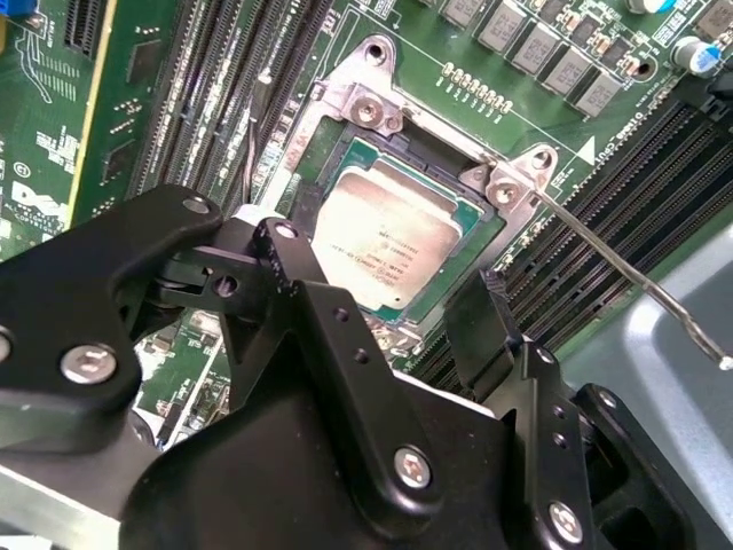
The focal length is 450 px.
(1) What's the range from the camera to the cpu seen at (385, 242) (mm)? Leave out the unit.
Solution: 142
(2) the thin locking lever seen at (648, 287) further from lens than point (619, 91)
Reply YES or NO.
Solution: NO
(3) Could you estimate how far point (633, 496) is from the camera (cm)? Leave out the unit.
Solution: 9.3
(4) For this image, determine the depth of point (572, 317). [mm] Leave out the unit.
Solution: 162
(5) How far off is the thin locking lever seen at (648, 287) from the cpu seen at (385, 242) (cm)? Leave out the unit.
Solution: 7.4
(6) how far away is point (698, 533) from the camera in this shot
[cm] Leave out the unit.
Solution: 8.4
